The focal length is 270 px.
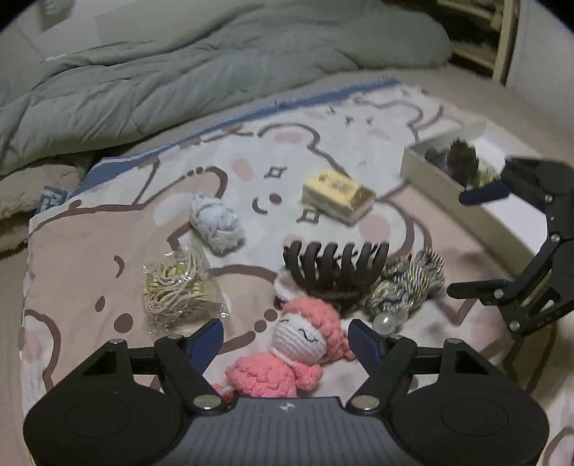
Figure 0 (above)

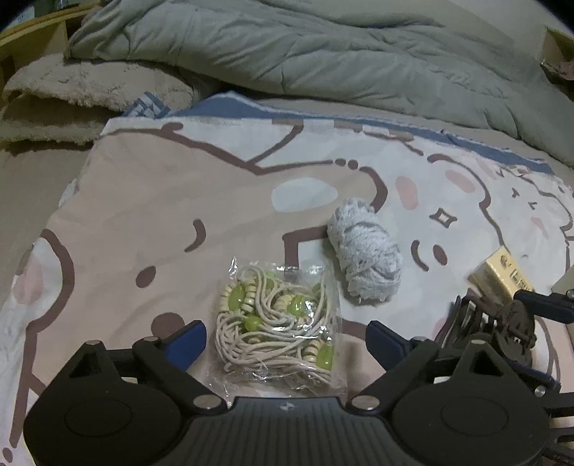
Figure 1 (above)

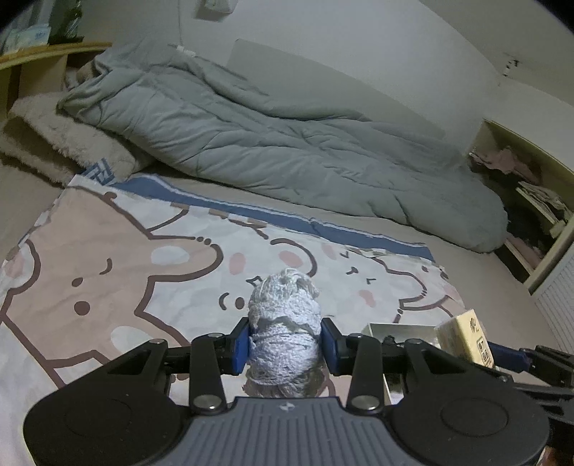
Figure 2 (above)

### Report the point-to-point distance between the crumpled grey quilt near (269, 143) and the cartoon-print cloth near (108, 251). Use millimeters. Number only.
532

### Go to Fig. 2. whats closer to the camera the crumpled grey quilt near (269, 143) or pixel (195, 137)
pixel (195, 137)

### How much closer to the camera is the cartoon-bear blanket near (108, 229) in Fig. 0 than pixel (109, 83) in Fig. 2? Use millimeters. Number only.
72

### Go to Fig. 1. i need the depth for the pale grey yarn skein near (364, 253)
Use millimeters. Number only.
181

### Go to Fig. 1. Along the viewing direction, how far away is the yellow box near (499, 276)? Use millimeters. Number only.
175

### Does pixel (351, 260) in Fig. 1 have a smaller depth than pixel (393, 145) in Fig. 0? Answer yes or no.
Yes.

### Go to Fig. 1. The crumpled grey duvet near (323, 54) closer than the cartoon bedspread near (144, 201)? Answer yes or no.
No.

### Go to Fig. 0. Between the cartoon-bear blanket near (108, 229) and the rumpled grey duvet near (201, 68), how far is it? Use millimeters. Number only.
479

